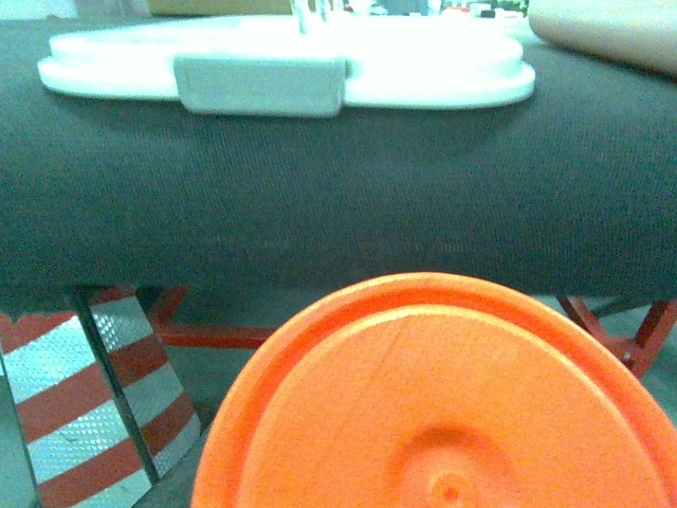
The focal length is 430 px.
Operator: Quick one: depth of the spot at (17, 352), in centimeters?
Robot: 52
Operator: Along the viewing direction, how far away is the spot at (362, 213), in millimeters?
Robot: 173
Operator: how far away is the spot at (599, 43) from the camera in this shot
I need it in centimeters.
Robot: 25
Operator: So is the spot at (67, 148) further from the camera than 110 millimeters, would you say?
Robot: yes
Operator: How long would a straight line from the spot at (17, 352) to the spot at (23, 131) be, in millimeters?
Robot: 465
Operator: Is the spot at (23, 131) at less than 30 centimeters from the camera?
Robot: yes
